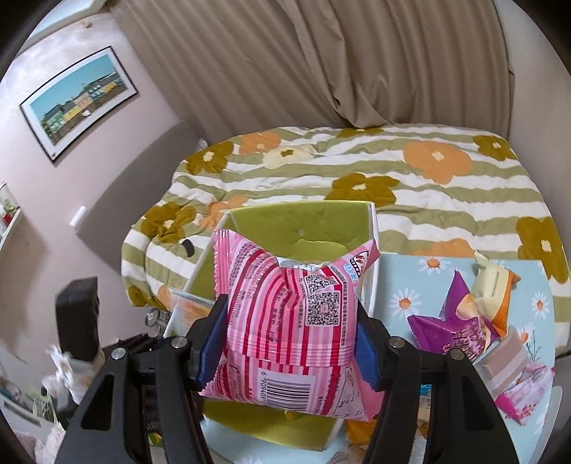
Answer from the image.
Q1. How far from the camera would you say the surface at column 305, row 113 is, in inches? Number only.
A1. 42.6

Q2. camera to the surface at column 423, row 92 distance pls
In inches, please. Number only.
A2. 30.9

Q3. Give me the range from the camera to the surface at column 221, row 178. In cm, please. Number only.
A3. 106.7

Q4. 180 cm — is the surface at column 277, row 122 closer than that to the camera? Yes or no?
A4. Yes

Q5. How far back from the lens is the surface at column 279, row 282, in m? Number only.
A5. 0.098

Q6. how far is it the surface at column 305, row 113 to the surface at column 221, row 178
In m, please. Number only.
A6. 0.597

